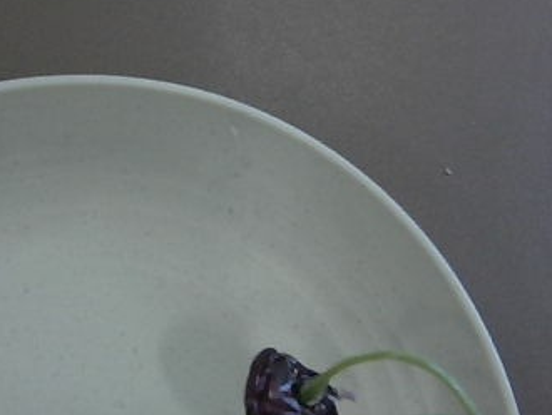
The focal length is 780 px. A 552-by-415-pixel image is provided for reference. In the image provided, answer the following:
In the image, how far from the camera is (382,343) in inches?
8.06

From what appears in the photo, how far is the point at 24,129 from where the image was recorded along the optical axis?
194 millimetres

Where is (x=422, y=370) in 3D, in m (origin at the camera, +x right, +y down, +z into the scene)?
(0.037, 0.041, 0.200)

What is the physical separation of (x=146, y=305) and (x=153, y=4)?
0.10 metres

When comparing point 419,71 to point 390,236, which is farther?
point 419,71

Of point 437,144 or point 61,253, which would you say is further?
point 437,144

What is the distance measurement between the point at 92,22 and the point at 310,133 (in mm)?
74

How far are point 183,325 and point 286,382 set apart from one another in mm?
41

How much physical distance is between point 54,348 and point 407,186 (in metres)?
0.11

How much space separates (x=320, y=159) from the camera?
203mm

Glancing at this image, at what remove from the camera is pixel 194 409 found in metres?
0.20

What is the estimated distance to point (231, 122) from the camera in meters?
0.20

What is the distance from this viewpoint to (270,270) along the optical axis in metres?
0.21

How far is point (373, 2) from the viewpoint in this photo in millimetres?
259

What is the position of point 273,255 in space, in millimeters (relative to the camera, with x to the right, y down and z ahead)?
(-1, 13, 210)

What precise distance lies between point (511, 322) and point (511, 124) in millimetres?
65

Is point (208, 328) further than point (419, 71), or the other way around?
point (419, 71)

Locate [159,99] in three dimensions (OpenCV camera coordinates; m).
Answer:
(-0.030, -0.028, 0.199)

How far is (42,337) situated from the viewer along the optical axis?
0.19 meters

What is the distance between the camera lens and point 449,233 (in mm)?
233

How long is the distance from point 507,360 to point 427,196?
0.05m
